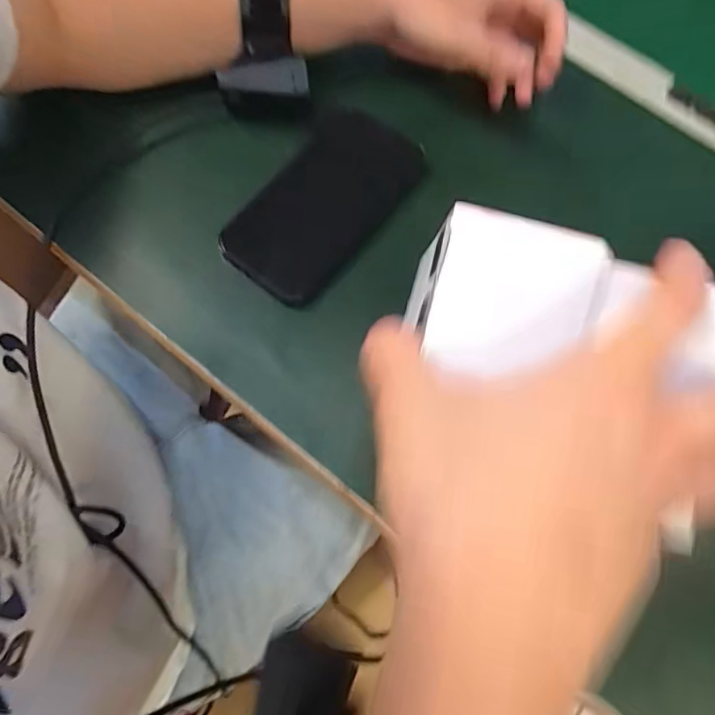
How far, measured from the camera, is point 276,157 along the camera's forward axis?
16.10 inches

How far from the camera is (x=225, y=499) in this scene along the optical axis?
48.8cm

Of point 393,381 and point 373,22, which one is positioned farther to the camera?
point 373,22

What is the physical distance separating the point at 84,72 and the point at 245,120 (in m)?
0.124

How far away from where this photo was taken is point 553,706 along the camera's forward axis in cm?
16.4

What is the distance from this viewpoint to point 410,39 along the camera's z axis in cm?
40.8

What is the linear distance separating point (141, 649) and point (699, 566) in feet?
1.598

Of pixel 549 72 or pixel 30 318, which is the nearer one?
pixel 30 318

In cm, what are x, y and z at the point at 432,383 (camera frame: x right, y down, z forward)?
(2.6, 0.9, 19.1)

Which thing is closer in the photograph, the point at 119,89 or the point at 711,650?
the point at 119,89

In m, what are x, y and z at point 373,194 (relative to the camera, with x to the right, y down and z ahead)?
(0.012, -0.124, 0.412)

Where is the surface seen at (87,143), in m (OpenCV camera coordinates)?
(-0.202, -0.160, 0.407)

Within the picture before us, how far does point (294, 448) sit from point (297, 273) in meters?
0.123

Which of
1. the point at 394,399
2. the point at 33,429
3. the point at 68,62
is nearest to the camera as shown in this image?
the point at 394,399

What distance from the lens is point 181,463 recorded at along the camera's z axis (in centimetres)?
48.8

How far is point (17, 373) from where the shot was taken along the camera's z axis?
364 mm

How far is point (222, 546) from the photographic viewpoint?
0.477 m

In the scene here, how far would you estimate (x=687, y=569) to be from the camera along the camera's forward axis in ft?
1.671

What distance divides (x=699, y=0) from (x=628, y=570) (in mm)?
987

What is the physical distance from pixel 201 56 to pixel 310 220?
14.7 cm

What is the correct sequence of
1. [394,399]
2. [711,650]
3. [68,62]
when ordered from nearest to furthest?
[394,399] → [68,62] → [711,650]

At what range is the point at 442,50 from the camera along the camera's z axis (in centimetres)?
40.4

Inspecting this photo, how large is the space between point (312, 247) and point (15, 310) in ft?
0.683
